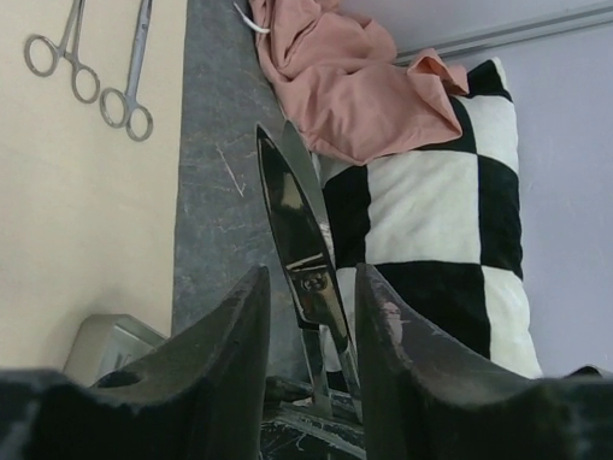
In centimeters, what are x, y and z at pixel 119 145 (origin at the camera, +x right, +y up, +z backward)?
(-14.7, 6.7, -41.0)

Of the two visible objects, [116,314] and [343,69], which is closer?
[116,314]

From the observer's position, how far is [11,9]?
333 mm

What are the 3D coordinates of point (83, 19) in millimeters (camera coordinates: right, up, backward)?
(-167, 157, -386)

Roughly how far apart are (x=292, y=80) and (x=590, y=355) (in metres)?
0.569

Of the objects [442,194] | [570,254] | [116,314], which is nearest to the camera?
[116,314]

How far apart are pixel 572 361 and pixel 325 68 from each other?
54.5 centimetres

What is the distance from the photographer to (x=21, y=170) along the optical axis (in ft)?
1.089

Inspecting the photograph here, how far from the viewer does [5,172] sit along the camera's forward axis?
1.055ft

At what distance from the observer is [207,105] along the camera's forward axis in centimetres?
53.1

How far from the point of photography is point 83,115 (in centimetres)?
38.1

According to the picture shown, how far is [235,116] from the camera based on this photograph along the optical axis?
0.575m

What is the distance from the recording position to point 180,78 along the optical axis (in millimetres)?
486

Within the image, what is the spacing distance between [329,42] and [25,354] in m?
0.560

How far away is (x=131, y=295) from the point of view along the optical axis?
16.10 inches

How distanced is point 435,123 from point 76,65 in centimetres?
44.1

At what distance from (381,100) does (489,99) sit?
0.219 metres

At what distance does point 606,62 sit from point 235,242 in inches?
26.06

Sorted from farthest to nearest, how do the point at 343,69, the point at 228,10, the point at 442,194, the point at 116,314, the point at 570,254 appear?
the point at 570,254 > the point at 343,69 > the point at 442,194 > the point at 228,10 > the point at 116,314

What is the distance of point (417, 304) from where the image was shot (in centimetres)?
62.4

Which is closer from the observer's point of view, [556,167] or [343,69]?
[343,69]

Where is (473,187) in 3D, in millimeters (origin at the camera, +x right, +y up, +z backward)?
(219, 56, -673)

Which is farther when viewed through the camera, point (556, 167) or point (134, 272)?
point (556, 167)
